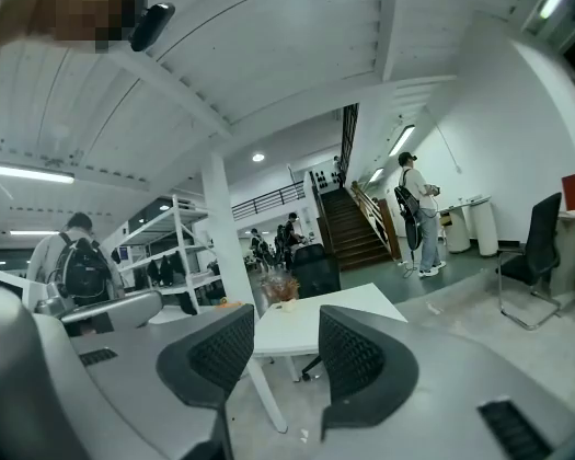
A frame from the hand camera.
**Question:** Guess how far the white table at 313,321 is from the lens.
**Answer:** It's 33.8 in away.

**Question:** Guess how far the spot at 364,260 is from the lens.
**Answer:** It's 131.4 in away.

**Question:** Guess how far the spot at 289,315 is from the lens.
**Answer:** It's 39.4 in away.

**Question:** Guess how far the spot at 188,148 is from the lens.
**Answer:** It's 79.9 in away.

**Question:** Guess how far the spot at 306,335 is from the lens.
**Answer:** It's 29.0 in away.

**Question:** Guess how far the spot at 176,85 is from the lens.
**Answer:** It's 39.5 in away.

